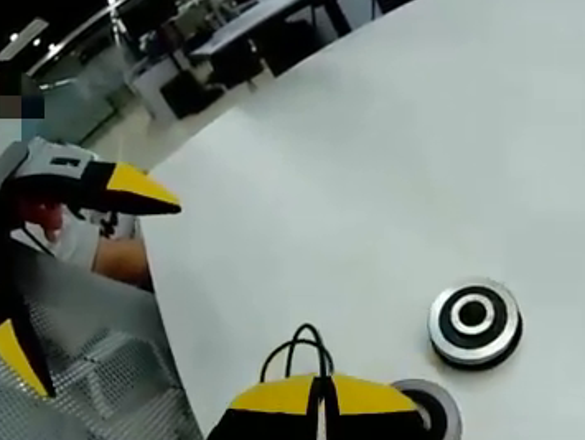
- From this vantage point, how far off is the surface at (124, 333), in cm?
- 24.0 cm.
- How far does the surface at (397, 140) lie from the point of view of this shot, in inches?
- 11.0 in.
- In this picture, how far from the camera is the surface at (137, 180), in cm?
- 19.0 cm.
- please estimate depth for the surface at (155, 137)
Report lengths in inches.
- 143.4 in.
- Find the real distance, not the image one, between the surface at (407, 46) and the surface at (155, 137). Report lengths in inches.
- 145.8 in.
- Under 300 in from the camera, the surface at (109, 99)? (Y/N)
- Y.
